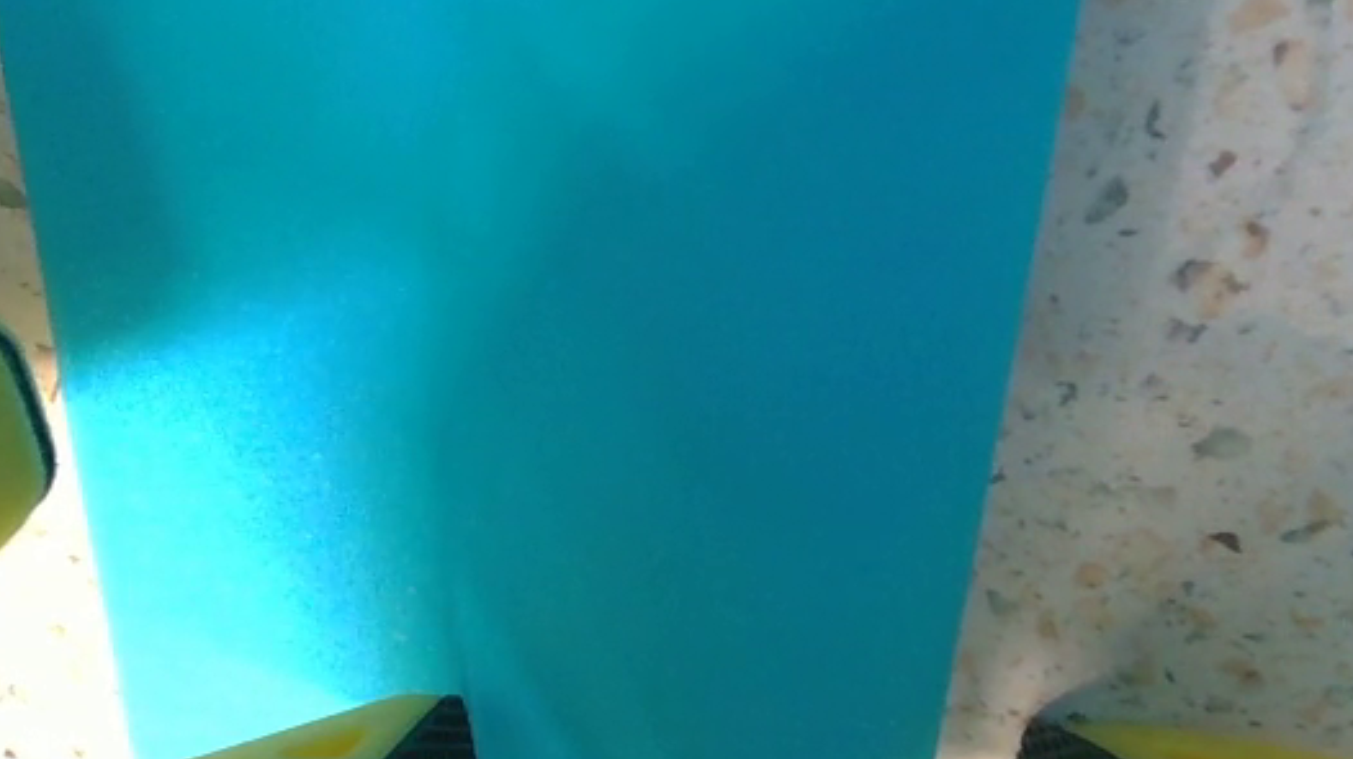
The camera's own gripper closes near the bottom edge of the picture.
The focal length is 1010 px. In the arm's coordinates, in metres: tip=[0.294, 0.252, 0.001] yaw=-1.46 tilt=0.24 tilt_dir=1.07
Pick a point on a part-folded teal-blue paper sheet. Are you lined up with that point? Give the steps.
Part-folded teal-blue paper sheet: at (536, 129)
Where the gripper would land: (764, 743)
Error right in the picture ≈ -0.017 m
Error up in the picture ≈ 0.055 m
Picture right, in the arm's axes = (cos(yaw), sin(yaw)) = (cos(-1.46), sin(-1.46)) = (0.111, -0.994)
Picture up, in the arm's axes = (-sin(yaw), cos(yaw)) = (0.994, 0.111)
Move = error right * picture right + error up * picture up = -0.017 * (0.111, -0.994) + 0.055 * (0.994, 0.111) = (0.053, 0.023) m
Target = tip + move = (0.294, 0.252) + (0.053, 0.023) = (0.347, 0.275) m
Length of the move = sqrt(0.053^2 + 0.023^2) = 0.058 m
Lined up (within 0.02 m)? 0.058 >= 0.02, so no
